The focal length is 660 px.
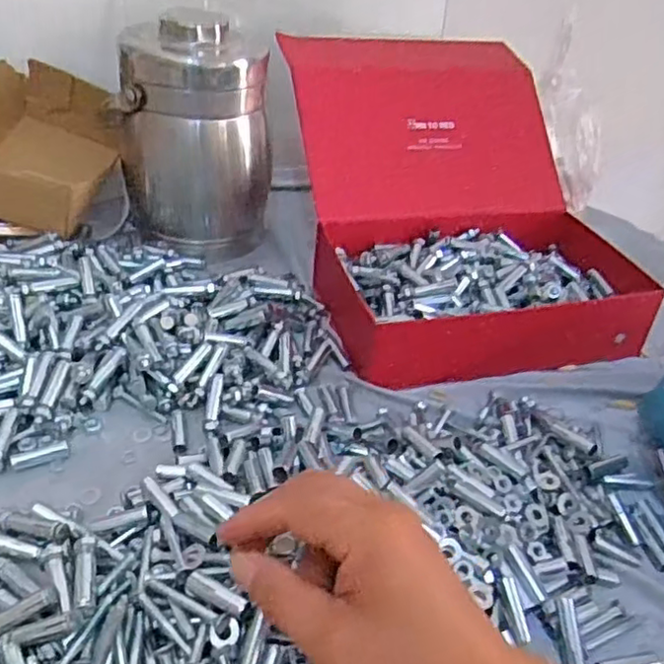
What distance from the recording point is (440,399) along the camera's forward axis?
0.588m

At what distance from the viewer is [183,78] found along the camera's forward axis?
65.2 cm

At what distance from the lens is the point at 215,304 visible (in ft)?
2.078

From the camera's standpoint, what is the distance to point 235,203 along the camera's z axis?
0.727m

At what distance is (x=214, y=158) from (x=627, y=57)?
1.015 meters

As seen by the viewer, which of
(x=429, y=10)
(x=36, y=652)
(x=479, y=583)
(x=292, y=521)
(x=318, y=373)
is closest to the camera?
(x=292, y=521)

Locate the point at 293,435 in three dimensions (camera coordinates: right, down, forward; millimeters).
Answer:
(-29, 79, 502)

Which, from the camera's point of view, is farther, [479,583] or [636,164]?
[636,164]

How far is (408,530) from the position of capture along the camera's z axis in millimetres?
300

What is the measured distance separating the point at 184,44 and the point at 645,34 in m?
0.996

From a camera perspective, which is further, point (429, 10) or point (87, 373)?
point (429, 10)

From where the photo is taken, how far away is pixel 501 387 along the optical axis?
608mm

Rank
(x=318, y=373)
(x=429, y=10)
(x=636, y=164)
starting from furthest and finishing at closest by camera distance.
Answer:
(x=636, y=164), (x=429, y=10), (x=318, y=373)

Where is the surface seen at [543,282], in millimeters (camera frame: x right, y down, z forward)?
(206, -48, 645)

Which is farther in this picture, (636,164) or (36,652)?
(636,164)

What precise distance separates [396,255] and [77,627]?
429 mm

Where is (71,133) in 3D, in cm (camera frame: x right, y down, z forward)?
(-31.8, -24.2, 81.2)

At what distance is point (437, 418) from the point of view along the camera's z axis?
1.830ft

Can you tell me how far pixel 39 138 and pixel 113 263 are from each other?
233 millimetres

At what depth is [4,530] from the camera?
0.435 meters

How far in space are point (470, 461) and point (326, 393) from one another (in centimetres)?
14.2

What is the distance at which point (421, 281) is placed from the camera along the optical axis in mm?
634

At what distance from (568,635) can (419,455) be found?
15.0 centimetres
